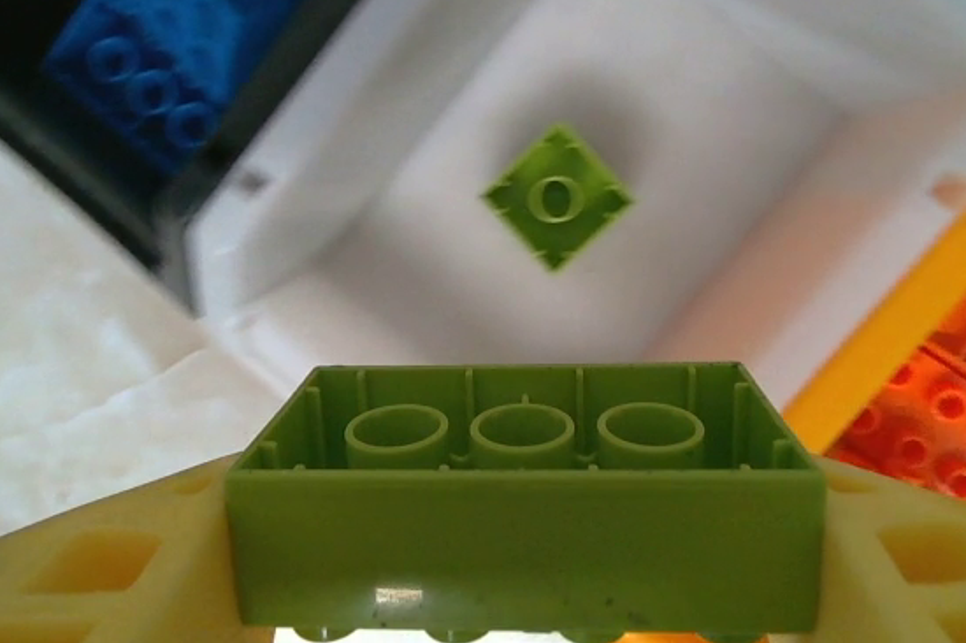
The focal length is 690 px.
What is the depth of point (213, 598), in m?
0.06
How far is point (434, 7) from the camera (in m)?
0.15
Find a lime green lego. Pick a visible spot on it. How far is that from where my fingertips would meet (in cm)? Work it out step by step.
Where the fingertips would meet: pixel (507, 491), depth ≈ 9.3 cm
Lime green lego: pixel (559, 195), depth ≈ 19.7 cm
Ahead = object depth − fingertip depth = 19.7 − 9.3 = 10.4 cm
Right of the fingertips ≈ 1.5 cm
Down from the fingertips ≈ -4.5 cm
Total distance = √(ahead² + right² + down²) = √(10.4² + 1.5² + (-4.5)²) = 11.4 cm
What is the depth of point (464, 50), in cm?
19.0
